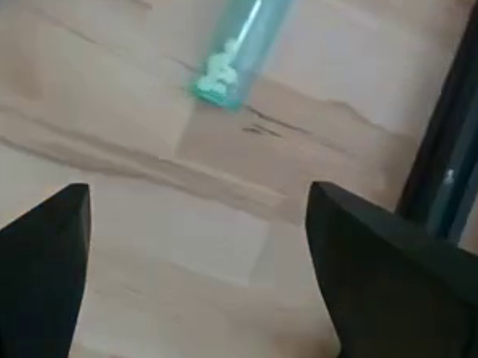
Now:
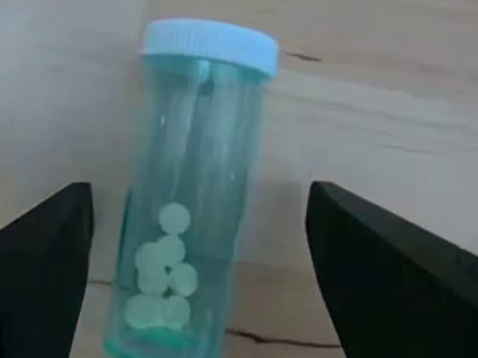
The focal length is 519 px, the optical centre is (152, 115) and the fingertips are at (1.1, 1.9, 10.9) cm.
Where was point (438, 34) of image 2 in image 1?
out of view
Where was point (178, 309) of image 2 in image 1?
[222, 87]
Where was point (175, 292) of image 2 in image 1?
[222, 81]
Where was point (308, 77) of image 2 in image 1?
out of view
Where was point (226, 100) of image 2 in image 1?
out of view
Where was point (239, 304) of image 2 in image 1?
[254, 97]
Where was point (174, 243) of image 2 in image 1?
[228, 57]
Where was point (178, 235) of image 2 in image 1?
[230, 53]
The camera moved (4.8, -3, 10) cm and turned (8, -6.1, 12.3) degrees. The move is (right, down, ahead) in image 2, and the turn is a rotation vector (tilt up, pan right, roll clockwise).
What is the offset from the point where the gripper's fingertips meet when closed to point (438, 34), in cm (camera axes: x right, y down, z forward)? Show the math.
Match in image 1: out of view, so can't triangulate
Depth ≈ 12.2 cm
Right of the camera = (x − centre x) × depth ÷ focal length = (438 − 152) × 12.2 ÷ 519 = 6.7 cm
Down from the camera = (y − centre y) × depth ÷ focal length = (34 − 115) × 12.2 ÷ 519 = -1.9 cm
From the fingertips = (right, down, depth) − fingertips = (6.7, -1.9, 12.2) − (1.1, 1.9, 10.9) = (5.6, -3.8, 1.3) cm
Would the fingertips close on that exact spot? no
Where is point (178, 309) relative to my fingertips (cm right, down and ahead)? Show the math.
Match in image 1: (222, 87)
Lens distortion: small
Without the rotation = (222, 87) rotated by (-8, 6.1, -12.3) degrees = (279, 139)
Disparity in y = 139 − 309 = -170 px
Pixels from centre = 139 − 115 = 24 px
Depth = (focal length × move down − pixels from centre × move ahead) ÷ disparity = (519 × (-3) − 24 × 10) ÷ (-170) = (-1557 − 240) ÷ (-170) = -1797 ÷ (-170) = 10.6 cm
Right of the camera = (x − centre x) × depth ÷ focal length = (178 − 152) × 10.6 ÷ 519 = 0.5 cm
Down from the camera = (y − centre y) × depth ÷ focal length = (309 − 115) × 10.6 ÷ 519 = 4.0 cm
From the fingertips = (right, down, depth) − fingertips = (0.5, 4.0, 10.6) − (1.1, 1.9, 10.9) = (-0.6, 2.1, -0.3) cm
Would the fingertips close on that exact spot? no
